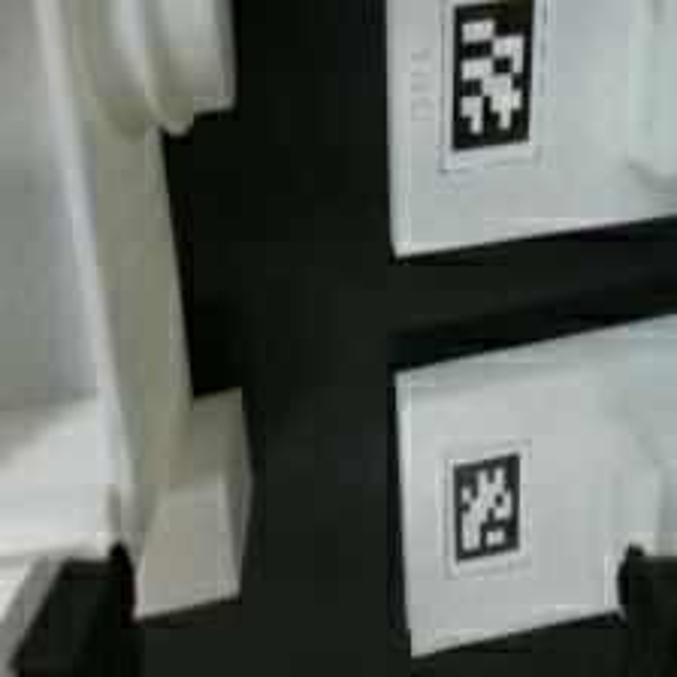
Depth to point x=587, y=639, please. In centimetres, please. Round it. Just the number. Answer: 18
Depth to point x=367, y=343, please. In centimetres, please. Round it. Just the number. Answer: 15
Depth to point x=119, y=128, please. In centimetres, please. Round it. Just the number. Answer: 10
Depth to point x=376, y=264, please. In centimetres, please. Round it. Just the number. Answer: 14
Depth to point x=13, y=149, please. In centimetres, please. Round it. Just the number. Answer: 13
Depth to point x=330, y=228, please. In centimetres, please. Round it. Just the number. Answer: 14
